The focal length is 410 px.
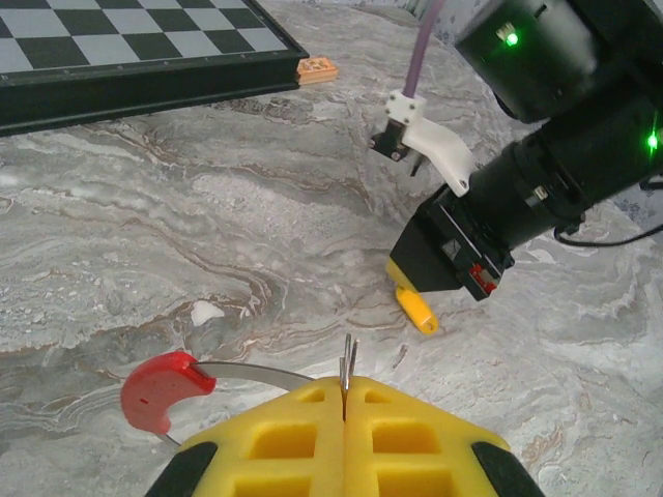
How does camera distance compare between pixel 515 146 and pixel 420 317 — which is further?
pixel 420 317

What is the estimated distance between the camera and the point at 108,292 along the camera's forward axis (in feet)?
0.873

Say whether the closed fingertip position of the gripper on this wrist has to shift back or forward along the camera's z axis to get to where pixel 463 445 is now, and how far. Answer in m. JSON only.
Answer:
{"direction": "back", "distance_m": 0.031}

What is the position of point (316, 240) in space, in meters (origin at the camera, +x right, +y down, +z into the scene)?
(-0.017, -0.007, 0.352)

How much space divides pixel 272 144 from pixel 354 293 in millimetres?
176

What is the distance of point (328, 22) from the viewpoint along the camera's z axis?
60.9cm

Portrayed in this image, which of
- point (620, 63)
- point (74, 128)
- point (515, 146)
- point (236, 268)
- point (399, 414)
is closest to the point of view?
point (399, 414)

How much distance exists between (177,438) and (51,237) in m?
0.161

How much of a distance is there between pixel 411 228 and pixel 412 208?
150 millimetres

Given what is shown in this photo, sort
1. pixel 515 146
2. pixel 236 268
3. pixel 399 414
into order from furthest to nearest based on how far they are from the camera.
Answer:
pixel 236 268
pixel 515 146
pixel 399 414

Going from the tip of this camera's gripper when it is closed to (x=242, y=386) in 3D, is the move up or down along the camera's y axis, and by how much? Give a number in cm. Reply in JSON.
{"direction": "down", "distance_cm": 5.3}

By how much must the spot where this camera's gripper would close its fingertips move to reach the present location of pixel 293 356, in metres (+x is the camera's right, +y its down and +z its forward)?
(-0.031, 0.040, 0.191)

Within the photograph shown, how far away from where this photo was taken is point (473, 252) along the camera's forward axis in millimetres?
239

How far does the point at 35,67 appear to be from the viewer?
30.3 centimetres

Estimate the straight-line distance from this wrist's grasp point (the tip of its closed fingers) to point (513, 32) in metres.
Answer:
0.182

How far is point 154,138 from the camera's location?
1.171 feet

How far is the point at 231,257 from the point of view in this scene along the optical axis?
31.4cm

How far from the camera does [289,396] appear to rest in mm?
80

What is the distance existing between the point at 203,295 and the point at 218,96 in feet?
0.738

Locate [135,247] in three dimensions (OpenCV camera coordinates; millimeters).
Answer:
(-145, -1, 290)

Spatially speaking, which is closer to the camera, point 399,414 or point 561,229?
point 399,414

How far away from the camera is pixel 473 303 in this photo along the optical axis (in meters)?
0.371

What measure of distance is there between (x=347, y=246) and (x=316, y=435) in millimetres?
293

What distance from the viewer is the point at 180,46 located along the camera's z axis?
0.380 metres

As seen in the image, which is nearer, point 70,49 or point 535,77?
point 535,77

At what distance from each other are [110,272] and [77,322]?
0.039 metres

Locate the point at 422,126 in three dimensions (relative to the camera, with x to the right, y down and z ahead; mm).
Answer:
(55, -79, 261)
